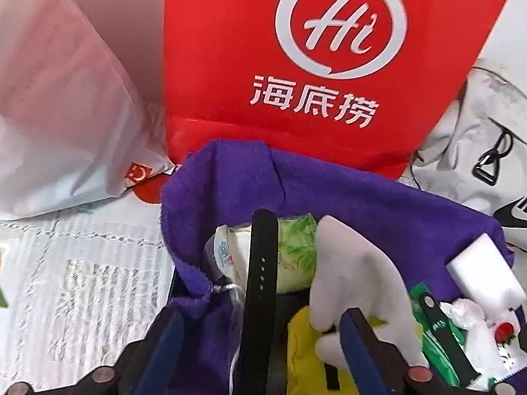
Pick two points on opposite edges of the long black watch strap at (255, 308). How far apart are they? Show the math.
Real span: about 1.9 cm
Opposite edges: (244, 308), (275, 310)
Span in the image = sqrt((275 - 244)^2 + (310 - 308)^2) = 31 px
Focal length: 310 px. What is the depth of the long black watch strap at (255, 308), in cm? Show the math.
Depth = focal length * real span / span in the image = 310 * 1.9 / 31 = 19.0 cm
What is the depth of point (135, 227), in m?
0.232
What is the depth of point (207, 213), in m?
0.221
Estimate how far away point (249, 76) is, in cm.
19.8
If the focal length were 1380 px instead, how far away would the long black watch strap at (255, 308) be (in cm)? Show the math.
Depth = focal length * real span / span in the image = 1380 * 1.9 / 31 = 84.6 cm
